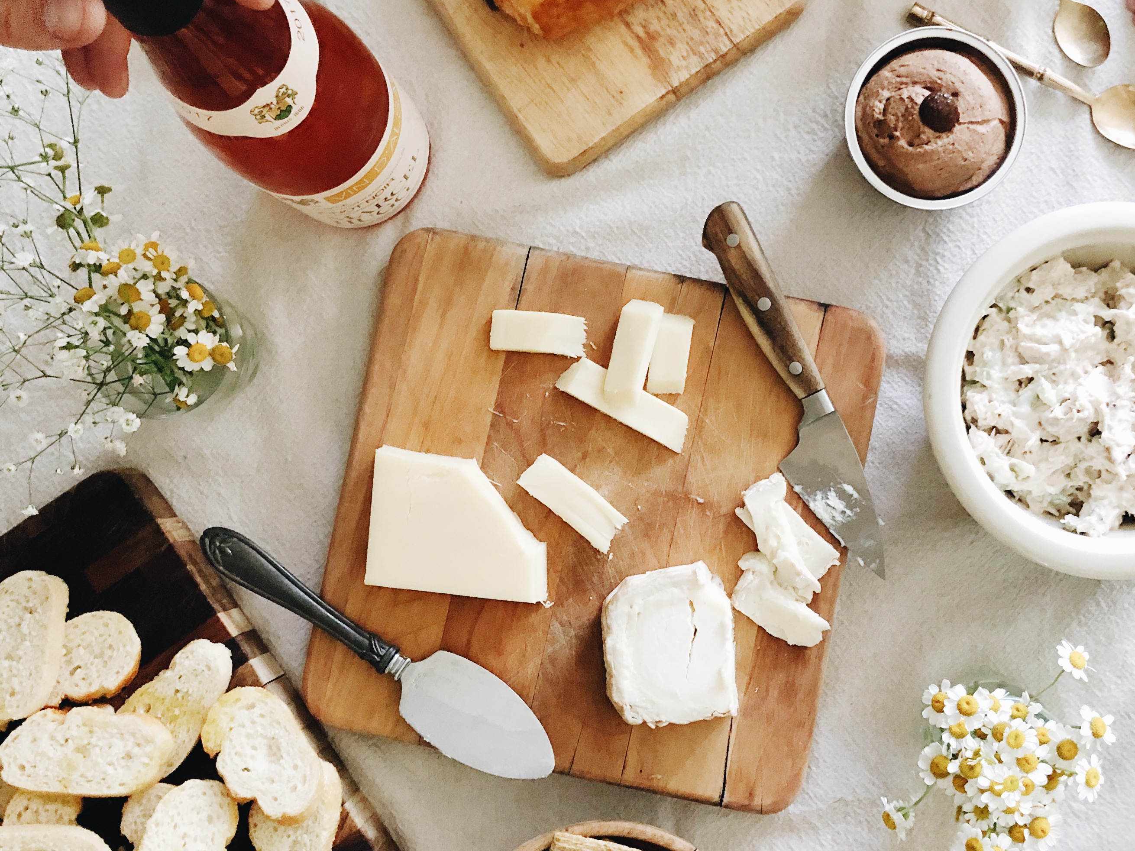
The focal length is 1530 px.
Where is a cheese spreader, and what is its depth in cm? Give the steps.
Location: (802, 375)
Opposite edges: (722, 207), (879, 574)
Size in the image = √((879 − 722)² + (574 − 207)²) = 399 px
Physical size ≈ 18.3 cm
Depth = focal length × physical size / size in the image = 1530 × 18.3 / 399 = 70.2 cm
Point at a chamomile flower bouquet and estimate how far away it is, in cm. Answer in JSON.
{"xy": [1011, 784], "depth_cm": 66.5}
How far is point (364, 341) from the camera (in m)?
0.75
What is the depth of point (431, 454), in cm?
71.4
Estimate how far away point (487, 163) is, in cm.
74.7
